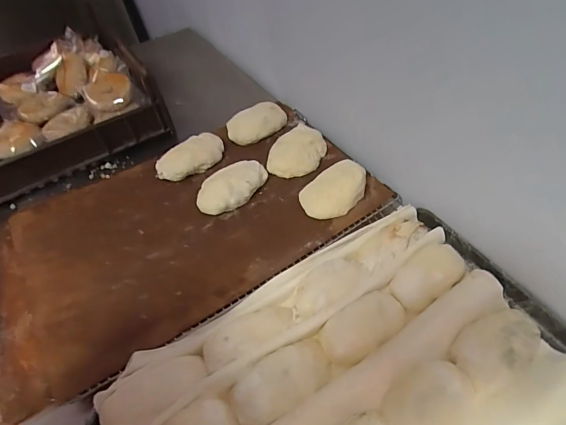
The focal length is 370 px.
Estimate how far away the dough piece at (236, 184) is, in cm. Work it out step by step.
Opposite edges: (196, 205), (265, 169)
True size ≈ 15.0 cm
Apparent size = sqrt((265 - 196)^2 + (205 - 169)^2) = 78 px
Distance from the camera = focal length * true size / apparent size = 370 * 15.0 / 78 = 71.2 cm
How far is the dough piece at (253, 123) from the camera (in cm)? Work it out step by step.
Opposite edges: (228, 137), (283, 109)
True size ≈ 13.7 cm
Apparent size = sqrt((283 - 228)^2 + (137 - 109)^2) = 62 px
Distance from the camera = focal length * true size / apparent size = 370 * 13.7 / 62 = 81.8 cm
